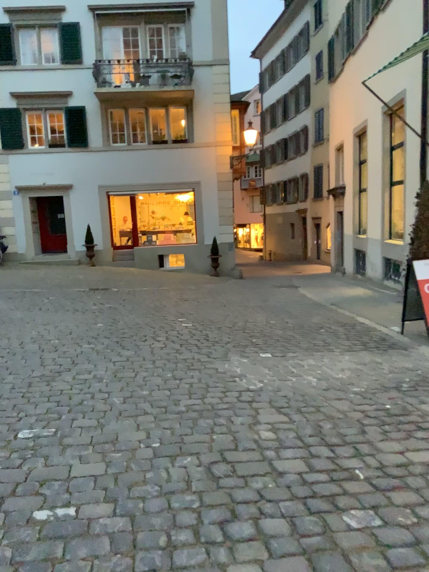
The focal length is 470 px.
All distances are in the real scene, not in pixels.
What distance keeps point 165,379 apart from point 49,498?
73.6 inches

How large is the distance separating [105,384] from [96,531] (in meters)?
1.99

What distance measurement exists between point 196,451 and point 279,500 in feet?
2.13

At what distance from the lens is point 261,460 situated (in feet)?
8.68

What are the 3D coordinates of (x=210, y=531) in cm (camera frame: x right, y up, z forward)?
(-1, -107, 201)

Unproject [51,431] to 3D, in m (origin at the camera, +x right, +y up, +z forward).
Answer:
(-1.04, -0.97, 3.04)

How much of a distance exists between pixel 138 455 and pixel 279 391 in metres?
1.50

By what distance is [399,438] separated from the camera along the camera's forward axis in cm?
299

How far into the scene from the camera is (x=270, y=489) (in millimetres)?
2346

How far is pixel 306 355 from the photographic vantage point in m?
4.97

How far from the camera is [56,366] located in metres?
4.40

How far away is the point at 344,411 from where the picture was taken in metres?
3.43

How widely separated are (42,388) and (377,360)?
3.23 metres

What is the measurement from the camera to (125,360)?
4.68 m

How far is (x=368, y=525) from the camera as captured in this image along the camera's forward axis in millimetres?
2070

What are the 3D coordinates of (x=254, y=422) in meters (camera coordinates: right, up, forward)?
(0.28, -0.96, 3.19)

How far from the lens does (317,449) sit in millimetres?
2809
